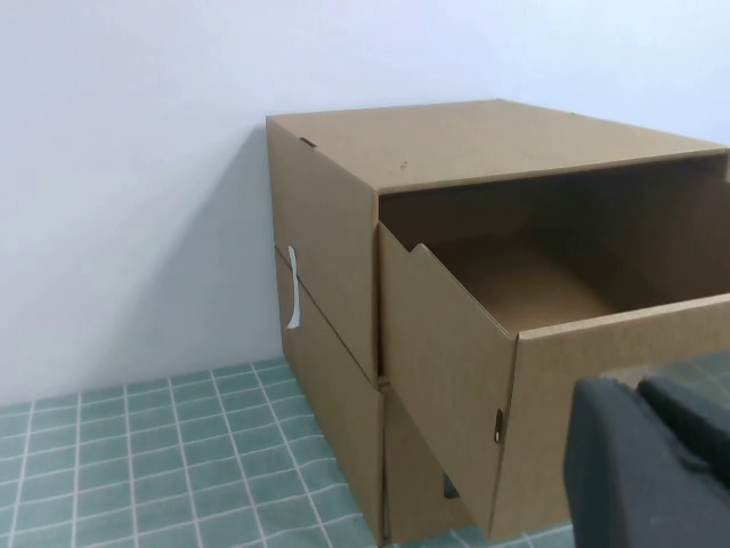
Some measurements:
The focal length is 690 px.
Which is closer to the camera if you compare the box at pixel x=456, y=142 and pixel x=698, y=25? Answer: The box at pixel x=456, y=142
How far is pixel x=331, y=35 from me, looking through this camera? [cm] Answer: 67.6 centimetres
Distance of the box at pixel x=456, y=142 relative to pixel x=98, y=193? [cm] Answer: 35.0 centimetres
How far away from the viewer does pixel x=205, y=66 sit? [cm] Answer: 65.0 centimetres
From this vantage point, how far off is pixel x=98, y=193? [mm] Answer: 667 millimetres
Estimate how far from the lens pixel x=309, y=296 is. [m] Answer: 0.623 metres
